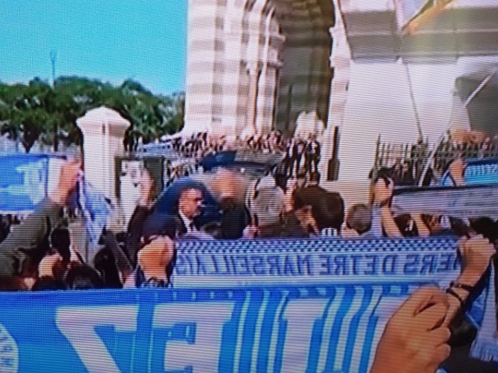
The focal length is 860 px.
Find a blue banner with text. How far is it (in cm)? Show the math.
Location: (313, 262)
Endpoints: (176, 264), (456, 258)
Apparent size = sqrt((456 - 176)**2 + (264 - 258)**2) = 280 px
Actual size ~ 106.1 cm
Depth = focal length * actual size / apparent size = 860 * 106.1 / 280 = 325.9 cm
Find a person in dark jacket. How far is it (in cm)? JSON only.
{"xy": [23, 237], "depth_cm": 325.0}
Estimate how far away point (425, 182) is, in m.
3.224
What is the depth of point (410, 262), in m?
3.242
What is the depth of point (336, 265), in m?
3.237
